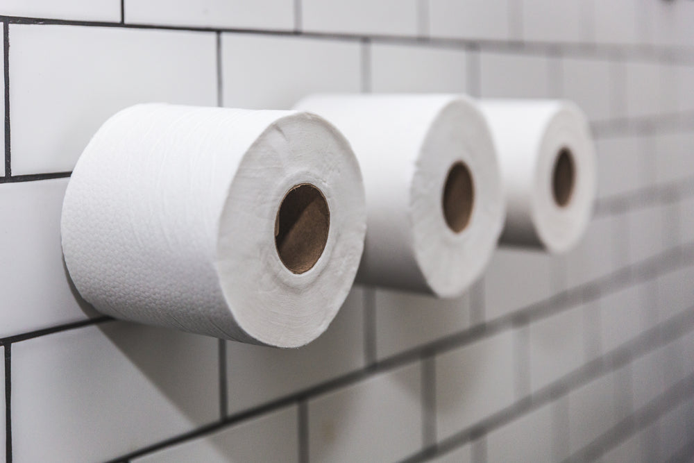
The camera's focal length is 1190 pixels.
- the depth at the toilet paper roll @ x=217, y=221? Report lengths in centimetres.
- approx. 51.7 cm
- The toilet paper roll @ x=217, y=221 less wide than 30 cm?
- yes
- I want to know how far the white subway tile @ x=96, y=84 is from the camera. Report lengths in centimetres.
- approx. 61.5 cm
- Guess how far the cardboard tube core @ x=302, y=228 is from the lens. Report lengths in centimetres.
- approx. 57.5 cm
- need distance the white subway tile @ x=96, y=84 to the toilet paper roll @ x=217, y=221
Report lengths in centimetres.
- approx. 14.1 cm
